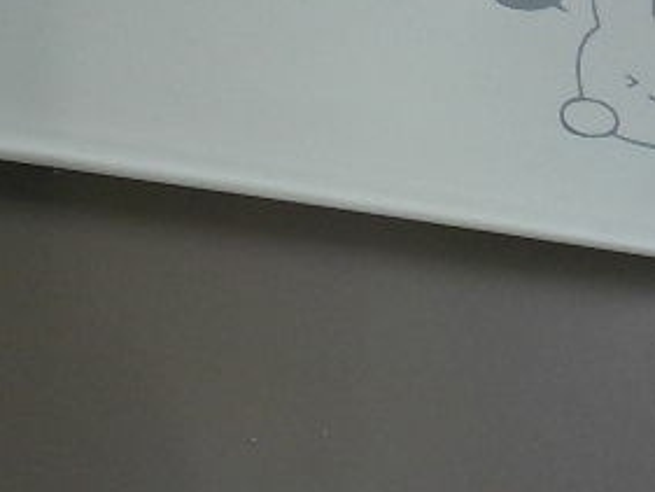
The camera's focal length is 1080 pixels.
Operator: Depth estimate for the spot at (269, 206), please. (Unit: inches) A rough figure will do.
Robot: ~12 in
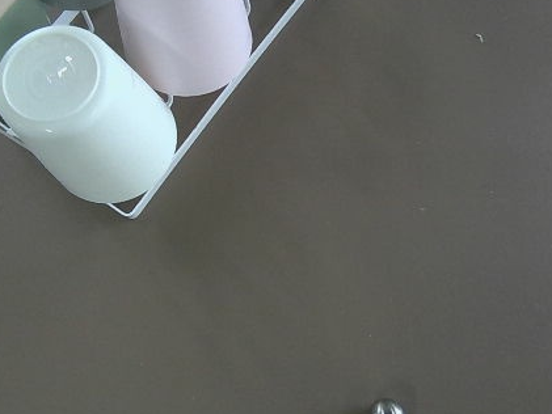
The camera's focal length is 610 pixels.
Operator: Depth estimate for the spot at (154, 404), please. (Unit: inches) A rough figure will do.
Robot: ~16 in
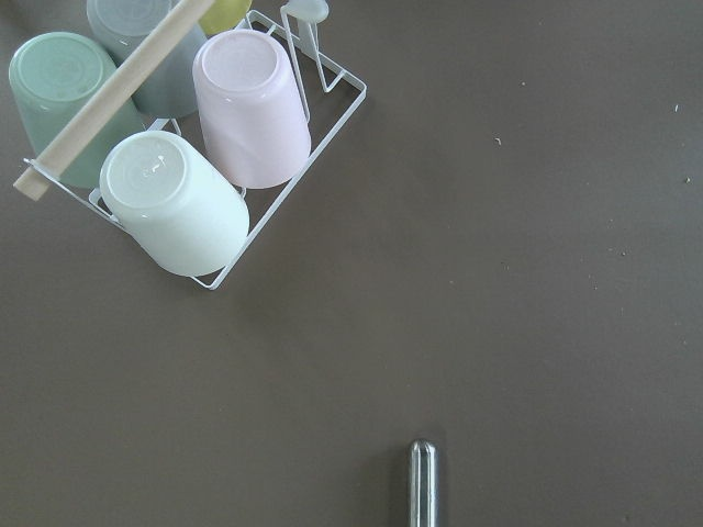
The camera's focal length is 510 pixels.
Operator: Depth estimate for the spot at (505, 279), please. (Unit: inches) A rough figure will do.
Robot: ~17 in
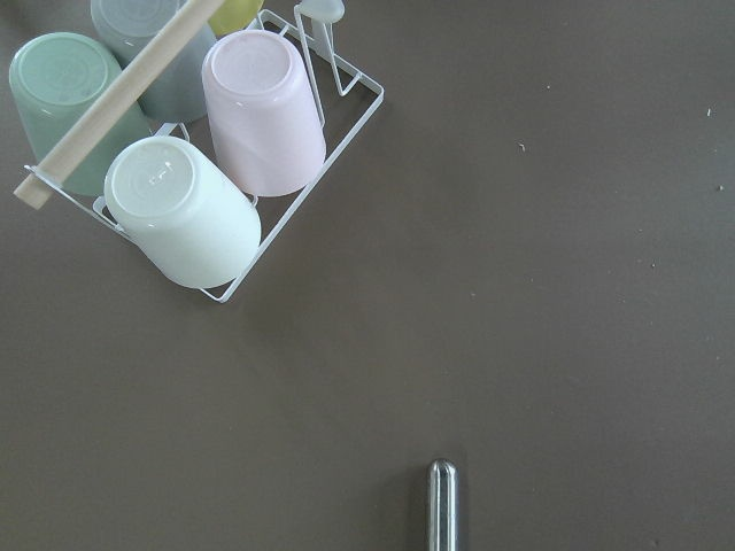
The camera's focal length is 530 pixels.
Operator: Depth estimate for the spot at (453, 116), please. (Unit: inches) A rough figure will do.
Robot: ~18 in
